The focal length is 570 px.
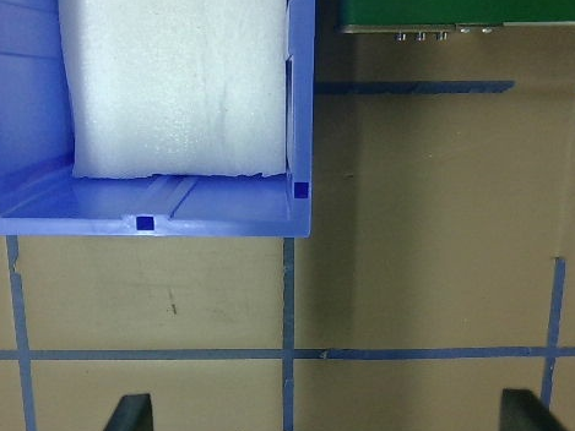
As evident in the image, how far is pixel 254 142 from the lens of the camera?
442mm

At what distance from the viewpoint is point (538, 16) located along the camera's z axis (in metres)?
0.384

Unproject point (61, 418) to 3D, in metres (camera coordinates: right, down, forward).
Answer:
(-0.211, 0.189, 0.531)

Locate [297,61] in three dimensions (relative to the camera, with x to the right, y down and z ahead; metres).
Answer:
(0.006, -0.088, 0.324)

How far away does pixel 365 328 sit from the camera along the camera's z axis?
0.517 meters

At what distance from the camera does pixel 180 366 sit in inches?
20.52

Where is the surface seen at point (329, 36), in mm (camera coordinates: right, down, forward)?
(33, -144, 454)

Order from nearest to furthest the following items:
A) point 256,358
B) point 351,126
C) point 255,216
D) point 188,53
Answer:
point 255,216 → point 188,53 → point 351,126 → point 256,358

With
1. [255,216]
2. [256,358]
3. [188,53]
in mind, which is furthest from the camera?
[256,358]

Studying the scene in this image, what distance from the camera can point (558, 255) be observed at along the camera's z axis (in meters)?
0.506

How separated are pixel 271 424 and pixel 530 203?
308 millimetres

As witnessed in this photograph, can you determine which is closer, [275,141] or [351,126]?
[275,141]

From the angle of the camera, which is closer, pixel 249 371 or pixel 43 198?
pixel 43 198

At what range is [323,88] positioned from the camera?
465mm

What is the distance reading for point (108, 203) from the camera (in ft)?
1.258

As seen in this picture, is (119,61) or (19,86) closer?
(19,86)

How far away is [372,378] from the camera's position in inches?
20.84

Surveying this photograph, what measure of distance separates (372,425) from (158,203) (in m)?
0.309

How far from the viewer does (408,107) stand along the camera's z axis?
470 millimetres

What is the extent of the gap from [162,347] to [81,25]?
282 millimetres

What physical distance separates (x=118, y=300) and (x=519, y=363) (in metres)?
0.369

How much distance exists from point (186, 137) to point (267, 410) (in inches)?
10.54

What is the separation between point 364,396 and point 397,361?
0.045m
